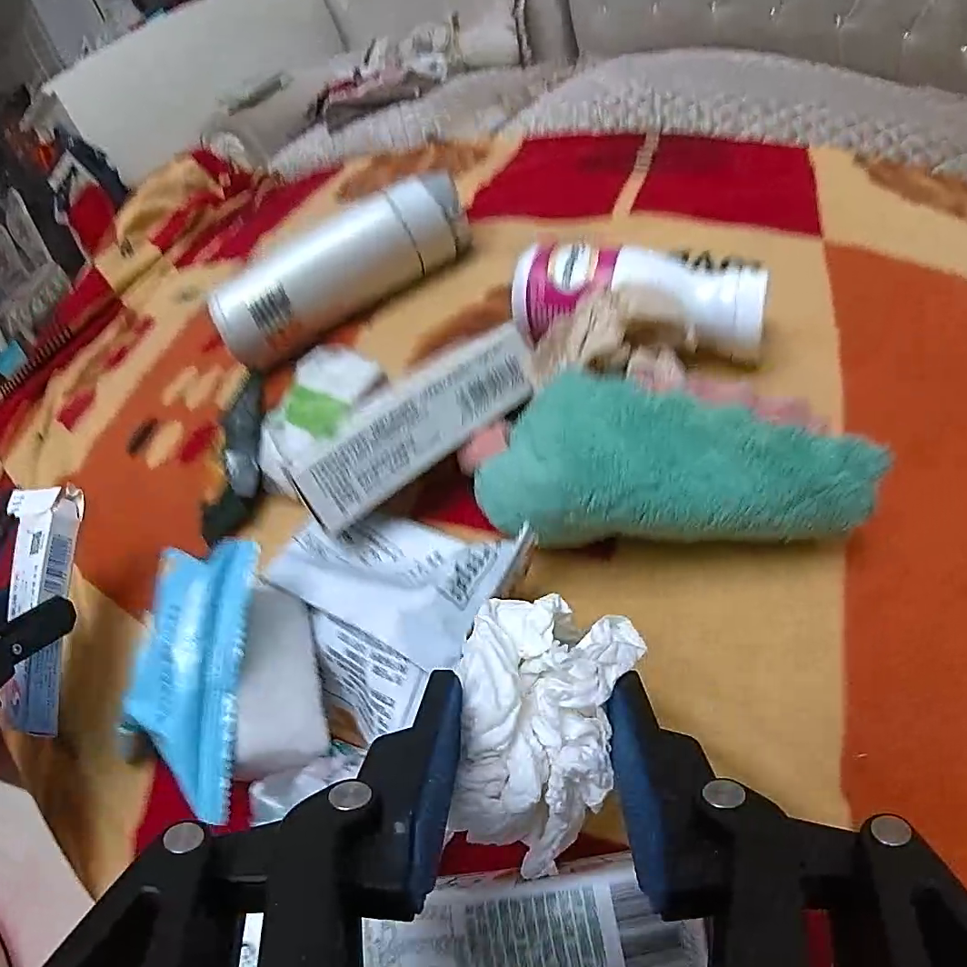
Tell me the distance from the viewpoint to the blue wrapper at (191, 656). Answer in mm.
It's roughly 146 mm from the lens.
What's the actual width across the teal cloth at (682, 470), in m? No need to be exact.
Just about 0.04 m.
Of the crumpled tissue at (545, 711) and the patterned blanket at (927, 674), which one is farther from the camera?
the patterned blanket
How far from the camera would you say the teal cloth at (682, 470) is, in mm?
It's 154 mm away.
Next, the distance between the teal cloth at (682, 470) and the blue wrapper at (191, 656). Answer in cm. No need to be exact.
Straight line: 16 cm.
